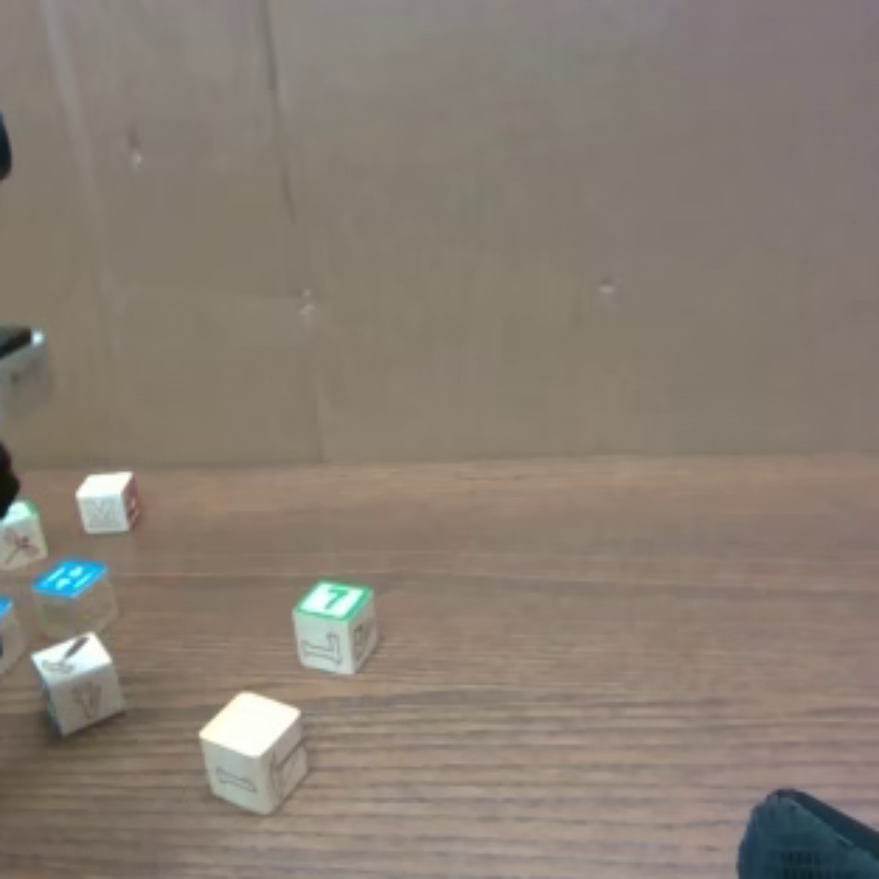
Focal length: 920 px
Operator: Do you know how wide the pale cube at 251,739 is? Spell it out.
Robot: Forty-six millimetres
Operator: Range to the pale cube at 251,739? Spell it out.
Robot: Three hundred forty-five millimetres
